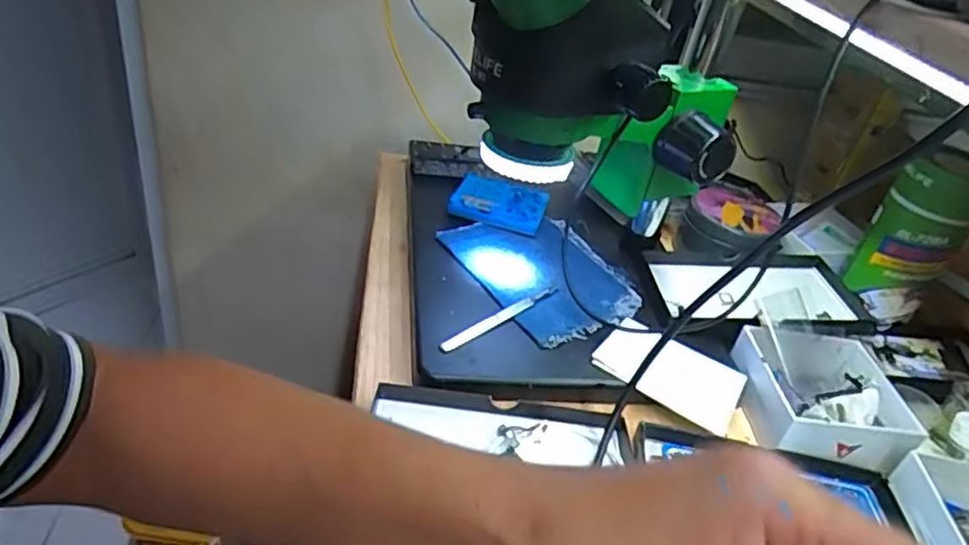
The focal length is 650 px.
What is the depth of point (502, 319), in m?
0.52
